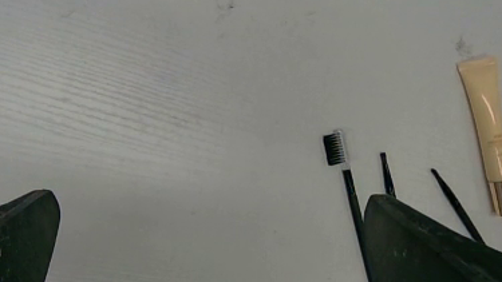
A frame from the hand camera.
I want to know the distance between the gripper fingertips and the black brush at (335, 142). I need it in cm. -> That's about 24.1 centimeters.
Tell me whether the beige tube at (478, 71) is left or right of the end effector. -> Right, I think.
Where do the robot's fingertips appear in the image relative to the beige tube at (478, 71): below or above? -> The robot's fingertips appear below the beige tube at (478, 71) in the image.
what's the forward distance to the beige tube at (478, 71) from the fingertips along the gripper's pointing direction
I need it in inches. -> Something like 8.7 inches.
